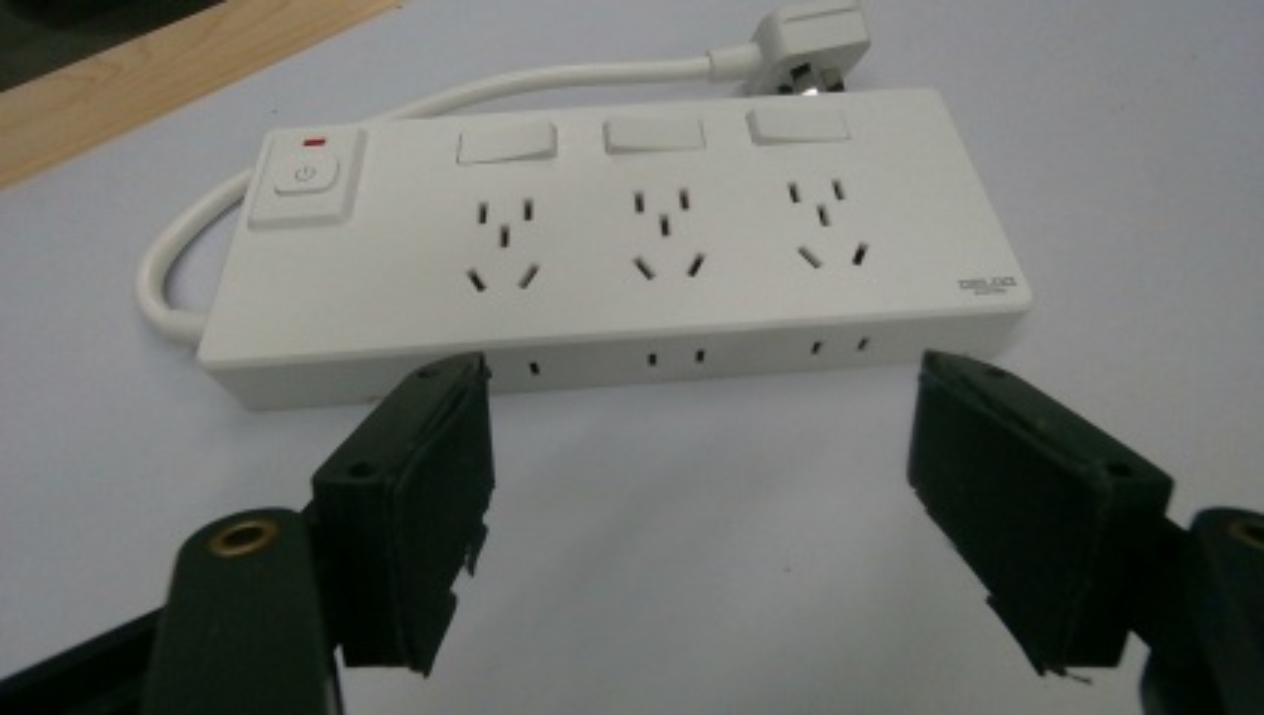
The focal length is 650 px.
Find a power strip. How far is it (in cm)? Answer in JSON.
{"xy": [731, 236], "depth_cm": 17.6}
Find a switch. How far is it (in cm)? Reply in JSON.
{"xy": [639, 135], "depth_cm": 19.3}
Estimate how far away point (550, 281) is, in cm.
17.0
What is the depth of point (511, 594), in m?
0.156
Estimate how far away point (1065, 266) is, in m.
0.200
